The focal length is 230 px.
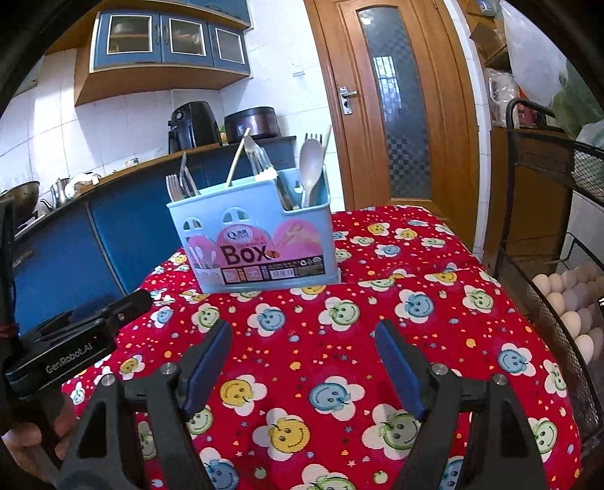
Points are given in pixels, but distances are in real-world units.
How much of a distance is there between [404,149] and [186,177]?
4.121ft

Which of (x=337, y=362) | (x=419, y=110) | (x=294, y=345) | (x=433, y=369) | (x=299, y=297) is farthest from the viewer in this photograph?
(x=419, y=110)

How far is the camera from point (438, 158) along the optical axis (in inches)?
41.76

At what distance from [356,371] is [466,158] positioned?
1.38 m

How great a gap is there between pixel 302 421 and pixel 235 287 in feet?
0.61

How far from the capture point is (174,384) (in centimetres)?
6.5

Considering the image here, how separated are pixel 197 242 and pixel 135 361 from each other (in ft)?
0.54

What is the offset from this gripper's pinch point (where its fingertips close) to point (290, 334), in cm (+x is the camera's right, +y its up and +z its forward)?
(-1.3, -3.3, 8.5)

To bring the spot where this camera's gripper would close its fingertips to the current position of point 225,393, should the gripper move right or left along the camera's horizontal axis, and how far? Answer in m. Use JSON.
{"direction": "left", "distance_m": 0.064}

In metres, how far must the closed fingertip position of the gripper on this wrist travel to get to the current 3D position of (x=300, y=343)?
0.08

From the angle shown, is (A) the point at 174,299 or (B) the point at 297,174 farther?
(A) the point at 174,299

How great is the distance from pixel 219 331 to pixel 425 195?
1428mm

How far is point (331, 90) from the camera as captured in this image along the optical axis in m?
1.09

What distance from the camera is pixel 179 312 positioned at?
0.26 meters

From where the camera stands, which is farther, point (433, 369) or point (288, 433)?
point (288, 433)

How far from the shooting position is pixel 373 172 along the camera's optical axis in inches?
50.40

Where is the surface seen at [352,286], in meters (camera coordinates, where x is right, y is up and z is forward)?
(0.052, -0.026, 0.240)

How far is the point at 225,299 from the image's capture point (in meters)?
0.26

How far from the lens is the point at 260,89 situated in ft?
4.04

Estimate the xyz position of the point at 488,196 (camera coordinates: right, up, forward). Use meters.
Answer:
(1.070, 0.375, 0.976)

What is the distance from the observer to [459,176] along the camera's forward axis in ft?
3.44

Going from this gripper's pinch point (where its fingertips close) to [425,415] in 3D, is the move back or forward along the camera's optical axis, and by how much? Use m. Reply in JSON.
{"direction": "back", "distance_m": 0.074}

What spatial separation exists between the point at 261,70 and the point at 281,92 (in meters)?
0.25

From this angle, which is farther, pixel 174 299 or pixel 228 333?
pixel 174 299

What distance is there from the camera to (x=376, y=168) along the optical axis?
1.26 meters

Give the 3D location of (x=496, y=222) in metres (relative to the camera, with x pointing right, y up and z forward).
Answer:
(0.971, 0.196, 0.847)

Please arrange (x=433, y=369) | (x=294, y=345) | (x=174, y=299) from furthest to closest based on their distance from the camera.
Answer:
(x=174, y=299) → (x=294, y=345) → (x=433, y=369)
